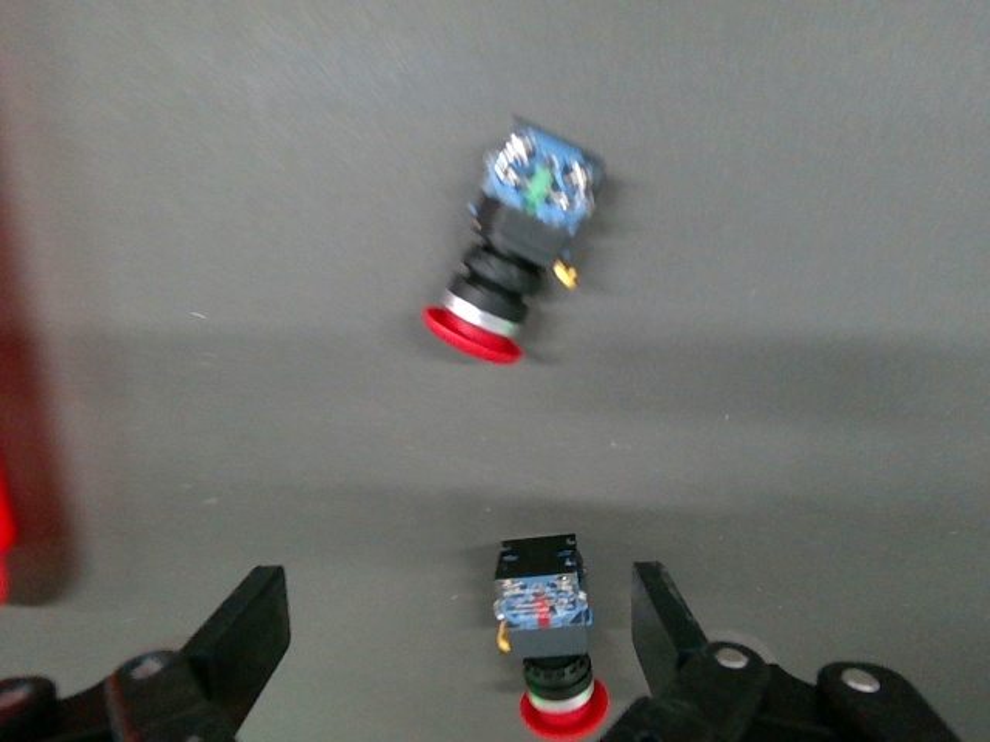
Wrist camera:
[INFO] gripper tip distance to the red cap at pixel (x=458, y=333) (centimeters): 8.9
